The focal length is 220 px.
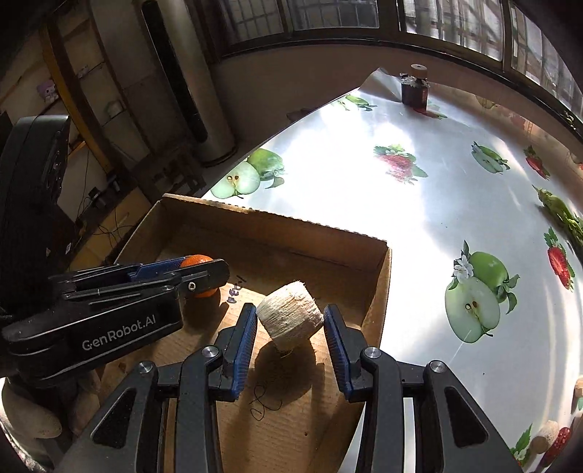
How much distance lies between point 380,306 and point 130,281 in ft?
0.524

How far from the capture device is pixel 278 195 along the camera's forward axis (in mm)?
227

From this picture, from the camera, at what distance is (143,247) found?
0.176m

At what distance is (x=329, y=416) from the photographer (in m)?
0.108

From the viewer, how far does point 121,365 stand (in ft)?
0.416

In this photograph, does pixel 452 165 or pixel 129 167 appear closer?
pixel 452 165

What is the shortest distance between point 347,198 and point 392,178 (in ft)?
0.209

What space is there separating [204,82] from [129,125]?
0.643 metres

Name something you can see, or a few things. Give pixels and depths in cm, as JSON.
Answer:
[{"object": "fruit-print desk", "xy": [364, 203], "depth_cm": 20.2}]

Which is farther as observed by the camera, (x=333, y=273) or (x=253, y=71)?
(x=253, y=71)

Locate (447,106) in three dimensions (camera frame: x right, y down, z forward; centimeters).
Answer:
(33.8, -30.8, 30.7)

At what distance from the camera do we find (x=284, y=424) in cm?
10.9

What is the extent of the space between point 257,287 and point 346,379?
10.8 centimetres

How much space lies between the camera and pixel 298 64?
3.166 ft

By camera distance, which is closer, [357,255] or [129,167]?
[357,255]

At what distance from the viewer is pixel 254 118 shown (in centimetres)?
152.0

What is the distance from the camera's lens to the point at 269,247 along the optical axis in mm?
177

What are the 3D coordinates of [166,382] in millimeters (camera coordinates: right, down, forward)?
(-44, 47, 62)
